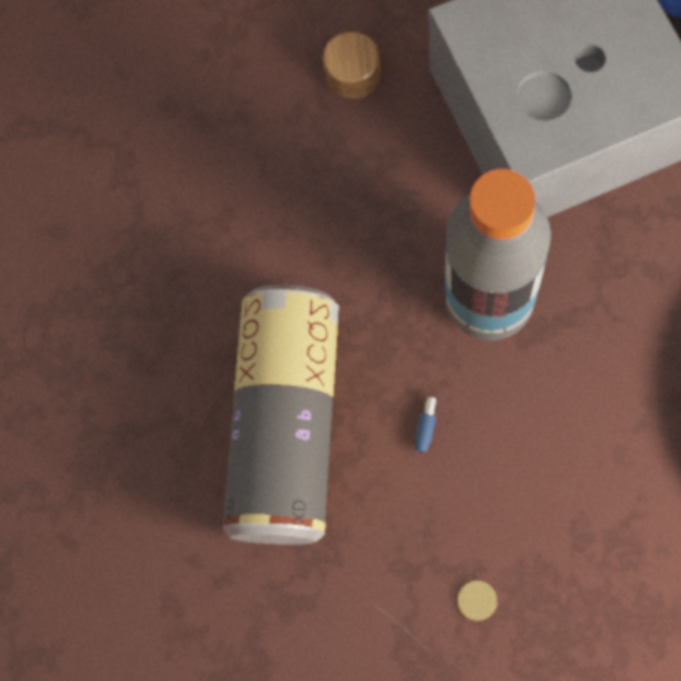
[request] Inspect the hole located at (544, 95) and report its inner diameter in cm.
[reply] 3.0 centimeters.
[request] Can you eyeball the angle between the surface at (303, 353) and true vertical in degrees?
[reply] 62°.
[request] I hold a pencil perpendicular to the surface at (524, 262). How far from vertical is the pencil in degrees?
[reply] 66°.
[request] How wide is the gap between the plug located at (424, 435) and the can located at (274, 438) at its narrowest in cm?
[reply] 4.9 centimeters.
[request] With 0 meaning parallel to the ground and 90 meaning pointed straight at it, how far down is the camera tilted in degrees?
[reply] 73°.
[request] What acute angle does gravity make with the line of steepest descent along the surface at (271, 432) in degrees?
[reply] 87°.
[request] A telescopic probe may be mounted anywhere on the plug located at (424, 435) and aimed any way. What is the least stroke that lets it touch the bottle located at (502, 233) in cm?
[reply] 4.3 centimeters.
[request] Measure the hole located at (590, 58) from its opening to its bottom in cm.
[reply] 1.3 centimeters.
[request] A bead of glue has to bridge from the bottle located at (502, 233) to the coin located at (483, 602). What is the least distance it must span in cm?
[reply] 13.6 centimeters.
